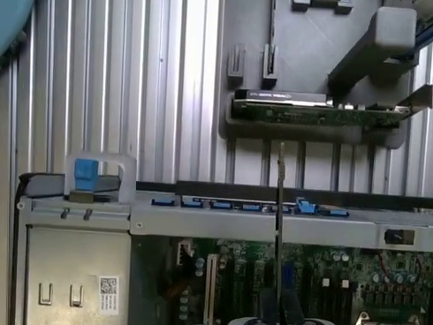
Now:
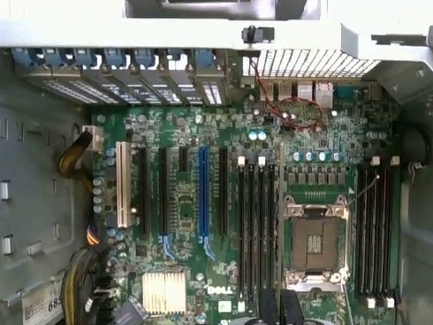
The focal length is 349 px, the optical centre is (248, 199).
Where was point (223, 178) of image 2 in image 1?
[303, 292]
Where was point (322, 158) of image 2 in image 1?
[398, 279]
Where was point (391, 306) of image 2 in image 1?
out of view
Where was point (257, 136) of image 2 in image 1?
[341, 257]
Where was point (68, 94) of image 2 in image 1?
hidden
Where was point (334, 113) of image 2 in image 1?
hidden
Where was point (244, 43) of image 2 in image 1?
[386, 244]
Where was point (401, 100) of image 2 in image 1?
out of view
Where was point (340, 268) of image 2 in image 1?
out of view
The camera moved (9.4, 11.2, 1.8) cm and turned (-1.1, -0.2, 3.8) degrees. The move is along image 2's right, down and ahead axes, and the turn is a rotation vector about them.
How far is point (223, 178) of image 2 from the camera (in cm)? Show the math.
In image 1: (303, 292)
Lens distortion: small
Without the rotation = (303, 292) rotated by (1.1, 0.2, -3.8) degrees = (310, 281)
Shift in y = 281 - 178 = 103 px
Pixels from centre = 281 - 199 = 82 px
Depth = (focal length × move down - pixels from centre × move ahead) / shift = (349 × 11.2 - 82 × 1.8) / 103 = (3908.8 - 147.6) / 103 = 3761.2 / 103 = 36.5 cm
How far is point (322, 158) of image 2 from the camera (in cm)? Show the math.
In image 1: (398, 279)
Lens distortion: small
Without the rotation = (398, 279) rotated by (1.1, 0.2, -3.8) degrees = (404, 262)
Shift in y = 262 - 158 = 104 px
Pixels from centre = 262 - 199 = 63 px
Depth = (focal length × move down - pixels from centre × move ahead) / shift = (349 × 11.2 - 63 × 1.8) / 104 = (3908.8 - 113.4) / 104 = 3795.4 / 104 = 36.5 cm
